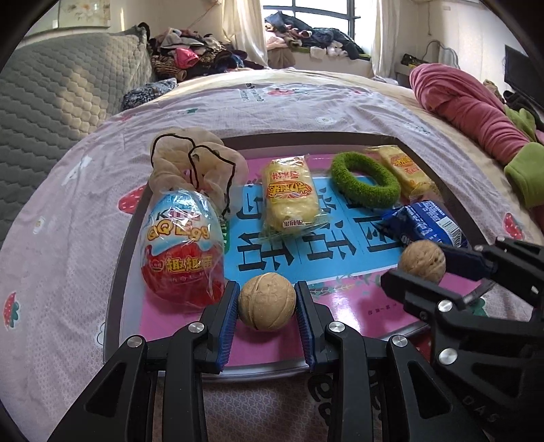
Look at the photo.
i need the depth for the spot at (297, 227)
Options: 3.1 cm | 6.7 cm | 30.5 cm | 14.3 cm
14.3 cm
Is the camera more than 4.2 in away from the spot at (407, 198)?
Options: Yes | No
Yes
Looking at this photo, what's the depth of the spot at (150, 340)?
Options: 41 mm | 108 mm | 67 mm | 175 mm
108 mm
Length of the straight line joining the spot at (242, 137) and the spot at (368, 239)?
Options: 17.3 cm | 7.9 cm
17.3 cm
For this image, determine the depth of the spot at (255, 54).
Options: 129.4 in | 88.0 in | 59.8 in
59.8 in
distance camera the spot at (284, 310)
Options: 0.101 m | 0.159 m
0.101 m
